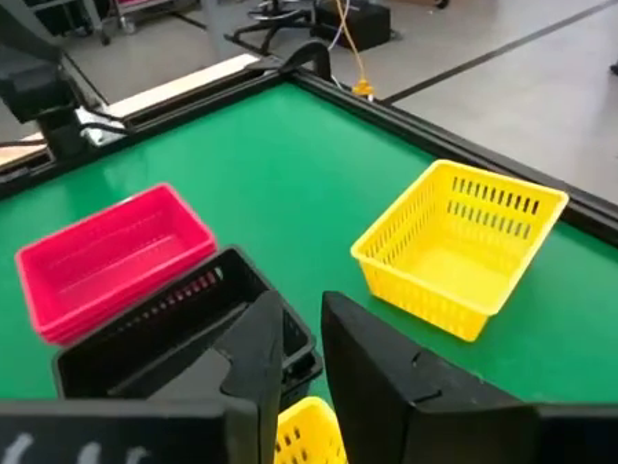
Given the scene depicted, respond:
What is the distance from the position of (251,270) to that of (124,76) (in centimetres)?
305.8

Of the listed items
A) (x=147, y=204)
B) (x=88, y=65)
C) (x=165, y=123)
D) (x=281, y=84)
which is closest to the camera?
(x=147, y=204)

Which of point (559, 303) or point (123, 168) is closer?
point (559, 303)

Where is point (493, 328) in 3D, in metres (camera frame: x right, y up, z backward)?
(0.141, -0.074, -0.361)

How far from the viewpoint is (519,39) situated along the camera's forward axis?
2791 millimetres

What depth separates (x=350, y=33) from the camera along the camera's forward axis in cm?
278.5

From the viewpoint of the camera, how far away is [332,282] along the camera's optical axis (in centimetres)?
40.8

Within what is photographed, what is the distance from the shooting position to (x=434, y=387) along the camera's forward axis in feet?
0.208

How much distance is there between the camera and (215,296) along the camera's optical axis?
337 mm

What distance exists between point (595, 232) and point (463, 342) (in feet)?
0.565

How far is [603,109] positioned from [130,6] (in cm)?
346.3

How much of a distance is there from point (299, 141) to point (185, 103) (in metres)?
0.231

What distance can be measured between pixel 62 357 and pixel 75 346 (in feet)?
0.035

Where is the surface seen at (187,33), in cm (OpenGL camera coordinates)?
(-96.0, 156.4, -342.3)

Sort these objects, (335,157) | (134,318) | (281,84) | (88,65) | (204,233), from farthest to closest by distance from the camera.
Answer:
1. (88,65)
2. (281,84)
3. (335,157)
4. (204,233)
5. (134,318)

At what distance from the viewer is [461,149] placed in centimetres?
51.9

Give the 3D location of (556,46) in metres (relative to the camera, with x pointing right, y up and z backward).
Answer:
(1.387, 1.051, -2.678)

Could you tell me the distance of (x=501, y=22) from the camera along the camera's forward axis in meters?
3.026

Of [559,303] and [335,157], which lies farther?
[335,157]

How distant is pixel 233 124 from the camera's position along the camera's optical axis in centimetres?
64.4

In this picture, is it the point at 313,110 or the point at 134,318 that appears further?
the point at 313,110

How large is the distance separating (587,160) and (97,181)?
6.226ft

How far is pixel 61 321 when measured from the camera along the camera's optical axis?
0.303 metres
